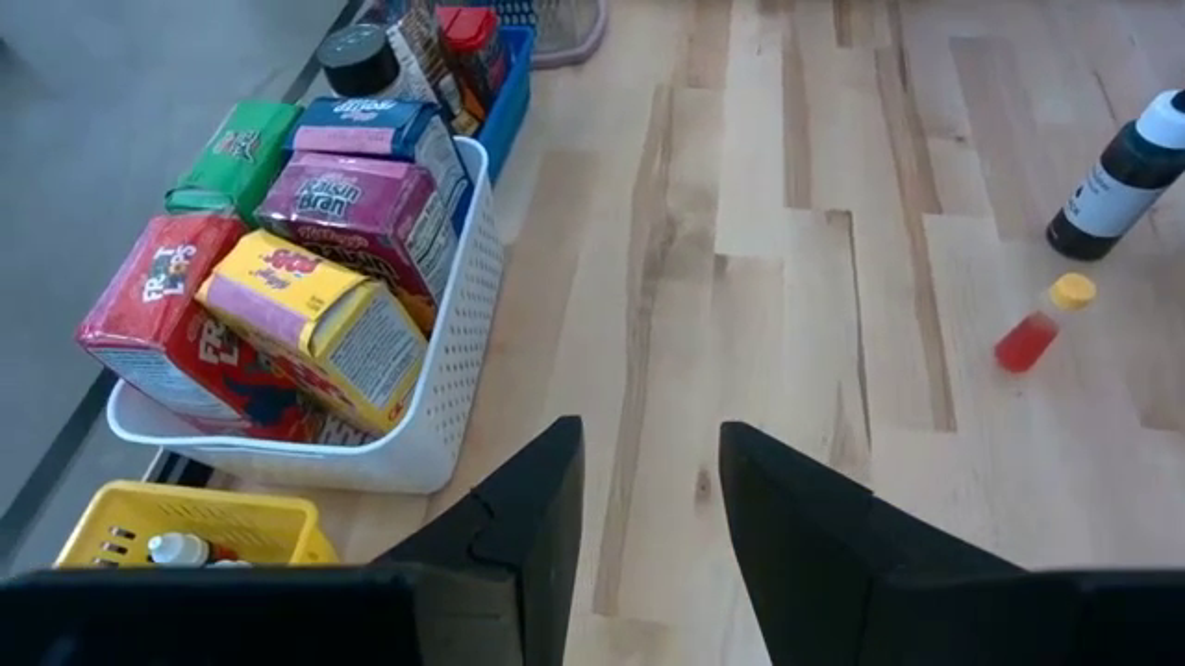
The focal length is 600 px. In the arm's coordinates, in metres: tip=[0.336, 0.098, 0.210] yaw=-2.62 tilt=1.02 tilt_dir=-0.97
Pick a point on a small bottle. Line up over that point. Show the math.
Small bottle: at (1022, 345)
Spot straight below the gripper: (680, 655)
Gap right in the picture ≈ 0.190 m
Gap up in the picture ≈ 0.135 m
Picture right, in the arm's axes = (cos(yaw), sin(yaw)) = (cos(-2.62), sin(-2.62)) = (-0.867, -0.498)
Picture up, in the arm's axes = (-sin(yaw), cos(yaw)) = (0.498, -0.867)
Move = gap right × picture right + gap up × picture up = 0.190 × (-0.867, -0.498) + 0.135 × (0.498, -0.867) = (-0.097, -0.212) m
New position = tip + move = (0.336, 0.098) + (-0.097, -0.212) = (0.239, -0.114) m
Distance to move = √((-0.097)² + (-0.212)²) = 0.233 m
Lined up before the move (within 0.02 m)? 0.233 ≥ 0.02, so no
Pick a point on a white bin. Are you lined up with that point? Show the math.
White bin: at (404, 463)
Spot straight below the gripper: (680, 655)
Gap right in the picture ≈ -0.116 m
Gap up in the picture ≈ 0.070 m
Picture right, in the arm's axes = (cos(yaw), sin(yaw)) = (cos(-2.62), sin(-2.62)) = (-0.867, -0.498)
Picture up, in the arm's axes = (-sin(yaw), cos(yaw)) = (0.498, -0.867)
Move = gap right × picture right + gap up × picture up = -0.116 × (-0.867, -0.498) + 0.070 × (0.498, -0.867) = (0.135, -0.003) m
New position = tip + move = (0.336, 0.098) + (0.135, -0.003) = (0.471, 0.095) m
Distance to move = √(0.135² + (-0.003)²) = 0.135 m
Lined up (within 0.02 m)? 0.135 ≥ 0.02, so no
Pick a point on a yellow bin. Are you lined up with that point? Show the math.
Yellow bin: at (256, 524)
Spot straight below the gripper: (680, 655)
Gap right in the picture ≈ -0.192 m
Gap up in the picture ≈ 0.051 m
Picture right, in the arm's axes = (cos(yaw), sin(yaw)) = (cos(-2.62), sin(-2.62)) = (-0.867, -0.498)
Picture up, in the arm's axes = (-sin(yaw), cos(yaw)) = (0.498, -0.867)
Move = gap right × picture right + gap up × picture up = -0.192 × (-0.867, -0.498) + 0.051 × (0.498, -0.867) = (0.192, 0.051) m
New position = tip + move = (0.336, 0.098) + (0.192, 0.051) = (0.528, 0.149) m
Distance to move = √(0.192² + 0.051²) = 0.199 m
Lined up (within 0.02 m)? 0.199 ≥ 0.02, so no
